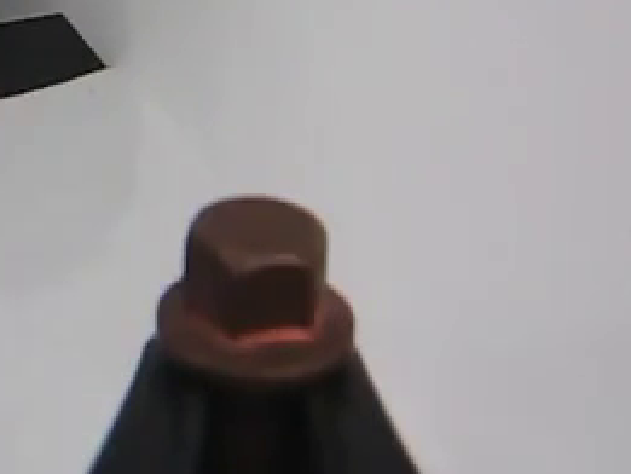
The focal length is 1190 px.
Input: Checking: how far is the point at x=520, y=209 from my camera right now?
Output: Looks like 21.5 in.
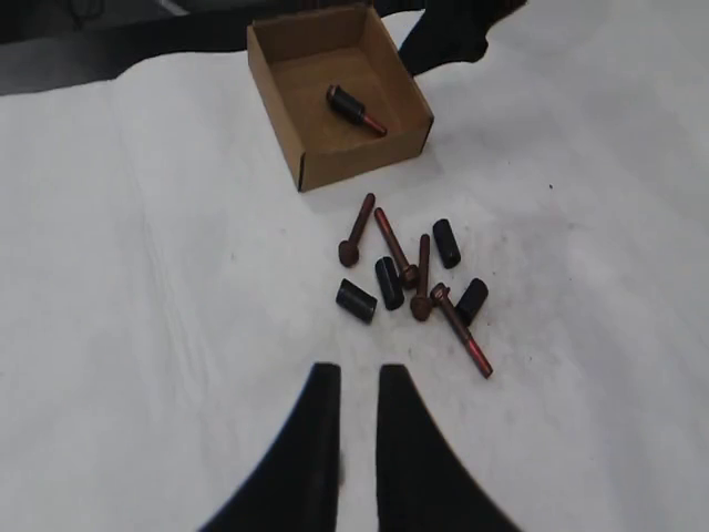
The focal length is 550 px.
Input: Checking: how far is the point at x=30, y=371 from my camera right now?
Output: Looks like 13.5 in.
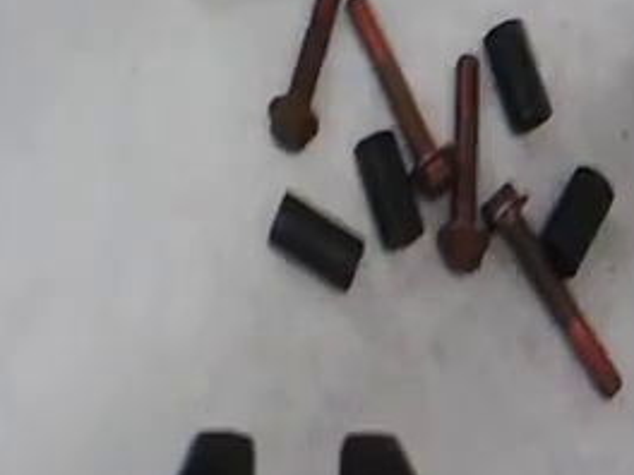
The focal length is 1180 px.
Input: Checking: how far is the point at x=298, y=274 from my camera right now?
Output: Looks like 15.5 in.
